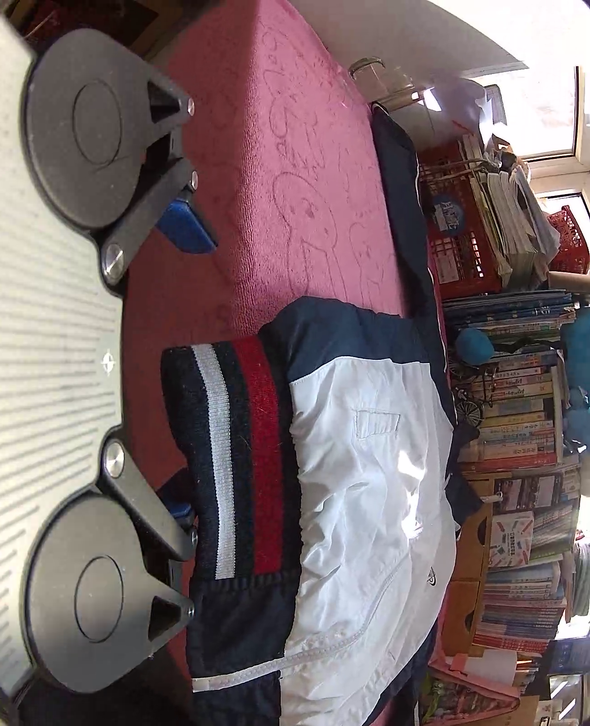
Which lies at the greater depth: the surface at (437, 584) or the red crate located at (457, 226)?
the red crate located at (457, 226)
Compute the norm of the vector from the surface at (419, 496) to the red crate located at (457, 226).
roughly 55.0 cm
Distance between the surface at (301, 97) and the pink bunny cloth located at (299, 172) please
roughly 11.4 cm
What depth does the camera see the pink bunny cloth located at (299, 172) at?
roughly 22.7 cm
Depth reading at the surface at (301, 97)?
roughly 25.2 cm
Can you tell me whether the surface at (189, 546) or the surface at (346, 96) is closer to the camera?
the surface at (189, 546)
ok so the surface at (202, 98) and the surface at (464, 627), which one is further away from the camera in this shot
the surface at (464, 627)
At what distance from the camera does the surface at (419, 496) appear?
roughly 34.0 cm
